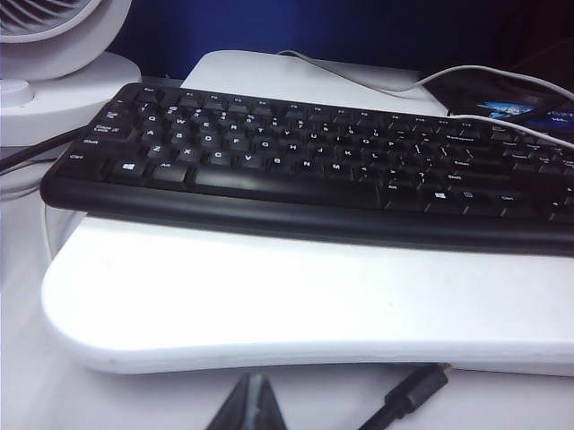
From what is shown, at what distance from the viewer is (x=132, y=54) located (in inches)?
22.43

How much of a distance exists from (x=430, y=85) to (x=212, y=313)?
39.9 centimetres

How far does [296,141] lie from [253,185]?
0.190ft

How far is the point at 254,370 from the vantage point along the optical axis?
219 mm

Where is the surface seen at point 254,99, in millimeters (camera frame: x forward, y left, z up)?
(328, 32, 94)

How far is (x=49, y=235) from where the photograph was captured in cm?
29.2

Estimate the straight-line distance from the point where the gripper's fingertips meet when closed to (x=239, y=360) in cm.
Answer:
9.0

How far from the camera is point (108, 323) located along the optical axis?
0.598 ft

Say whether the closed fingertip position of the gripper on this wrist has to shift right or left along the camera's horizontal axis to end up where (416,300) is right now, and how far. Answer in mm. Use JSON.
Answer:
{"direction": "right", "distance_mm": 72}

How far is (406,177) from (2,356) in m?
0.251

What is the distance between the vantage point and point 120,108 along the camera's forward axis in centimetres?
29.4

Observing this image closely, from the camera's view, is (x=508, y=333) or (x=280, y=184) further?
(x=280, y=184)

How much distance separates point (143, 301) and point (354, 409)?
11.8 centimetres

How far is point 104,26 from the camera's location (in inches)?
16.71

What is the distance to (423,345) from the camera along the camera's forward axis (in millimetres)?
190

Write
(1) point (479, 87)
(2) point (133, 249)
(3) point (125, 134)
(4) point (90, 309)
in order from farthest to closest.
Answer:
(1) point (479, 87), (3) point (125, 134), (2) point (133, 249), (4) point (90, 309)

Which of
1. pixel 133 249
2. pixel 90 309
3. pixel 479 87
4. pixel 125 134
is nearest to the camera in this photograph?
pixel 90 309

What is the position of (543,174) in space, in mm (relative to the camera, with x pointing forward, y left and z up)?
(284, -173, 29)

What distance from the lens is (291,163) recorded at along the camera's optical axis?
261 millimetres

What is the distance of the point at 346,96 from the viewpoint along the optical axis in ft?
1.418

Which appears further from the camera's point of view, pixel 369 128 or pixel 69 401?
pixel 369 128

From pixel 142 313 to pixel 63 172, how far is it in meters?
0.105

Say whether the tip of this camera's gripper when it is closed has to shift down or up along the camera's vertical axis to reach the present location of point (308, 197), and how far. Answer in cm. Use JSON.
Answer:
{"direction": "up", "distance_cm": 4.9}

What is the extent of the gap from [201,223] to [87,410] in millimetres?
107

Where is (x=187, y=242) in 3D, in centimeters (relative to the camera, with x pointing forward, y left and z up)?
(22.8, 6.0, -1.5)

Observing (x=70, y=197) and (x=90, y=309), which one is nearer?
(x=90, y=309)

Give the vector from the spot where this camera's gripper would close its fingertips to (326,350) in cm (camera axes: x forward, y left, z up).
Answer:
(8.9, -2.4, -2.3)
